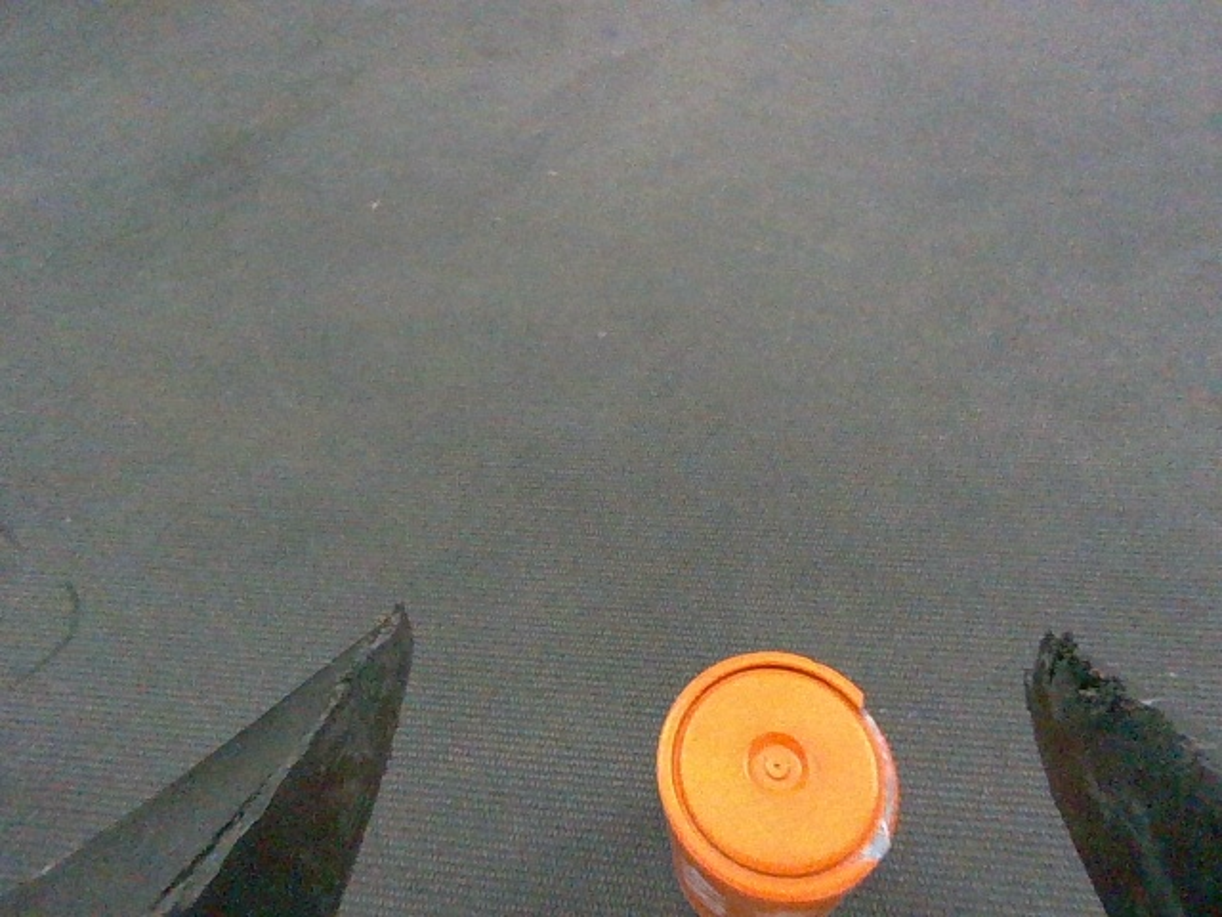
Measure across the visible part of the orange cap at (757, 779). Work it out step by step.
Real size ≈ 4.4 cm
Opposite edges: (659, 779), (896, 779)
Size in the image = 896 - 659 = 237 px
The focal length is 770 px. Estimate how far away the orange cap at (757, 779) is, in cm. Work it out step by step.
Distance = focal length · real size / size in the image = 770 · 4.4 / 237 = 14.3 cm
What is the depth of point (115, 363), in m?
0.372
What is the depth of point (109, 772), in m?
0.236
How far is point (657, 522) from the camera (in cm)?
28.0
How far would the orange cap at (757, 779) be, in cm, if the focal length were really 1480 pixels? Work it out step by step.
Distance = focal length · real size / size in the image = 1480 · 4.4 / 237 = 27.5 cm
